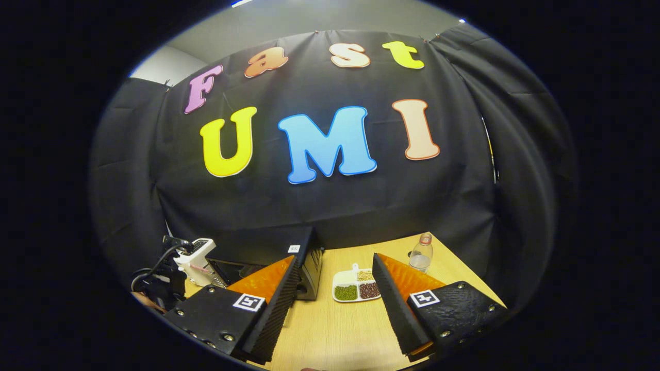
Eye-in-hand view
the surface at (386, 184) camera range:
64.0 centimetres.
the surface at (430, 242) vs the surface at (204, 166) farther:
The surface at (204, 166).
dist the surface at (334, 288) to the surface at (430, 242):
32.7 centimetres.
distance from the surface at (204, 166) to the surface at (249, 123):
30.8 centimetres.
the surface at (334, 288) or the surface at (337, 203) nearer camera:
The surface at (334, 288).
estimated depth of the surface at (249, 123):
59.1 centimetres.
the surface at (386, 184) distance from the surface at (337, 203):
21.7 centimetres.
